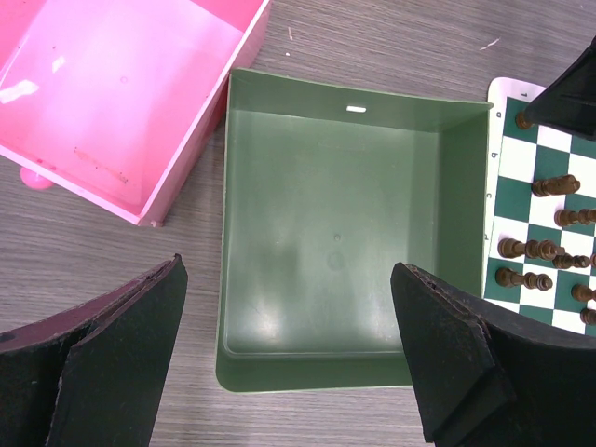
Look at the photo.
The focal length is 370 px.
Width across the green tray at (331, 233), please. ~188 mm
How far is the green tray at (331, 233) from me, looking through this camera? ~292 mm
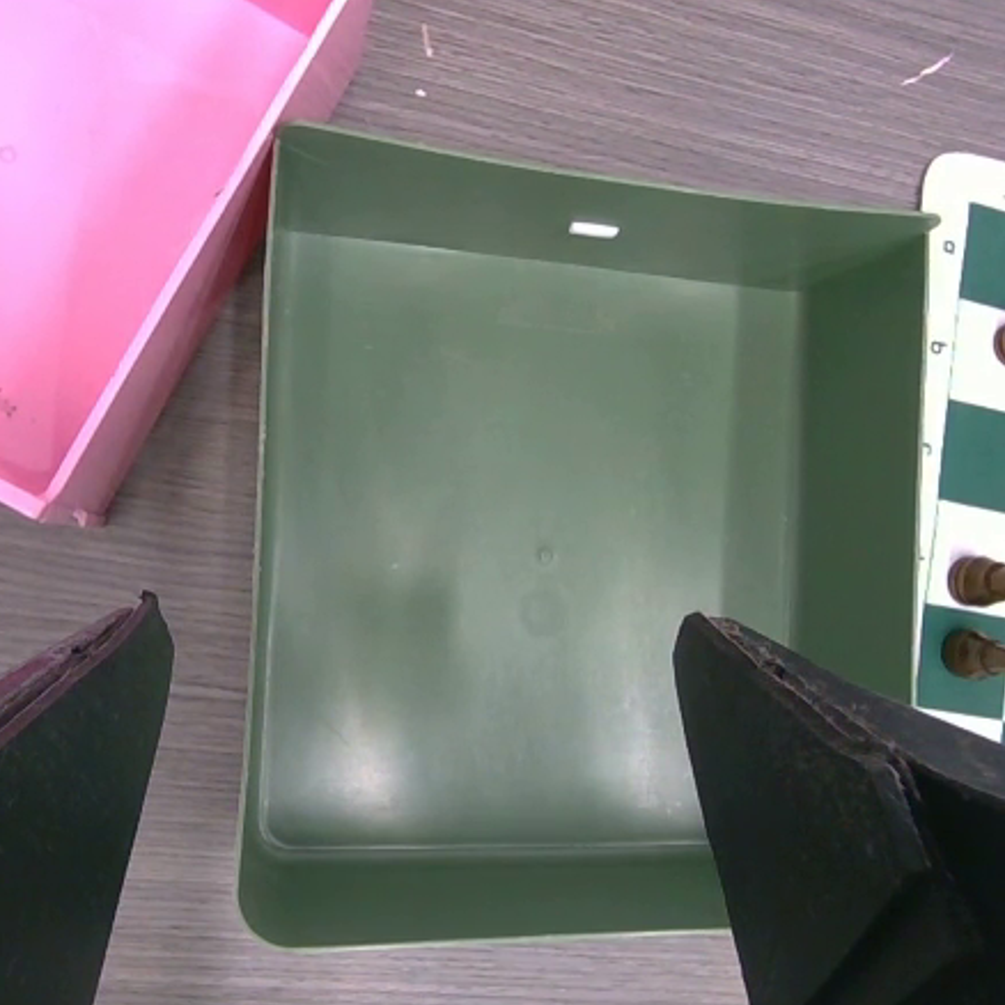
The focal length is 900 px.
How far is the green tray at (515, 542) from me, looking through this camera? ~283 mm
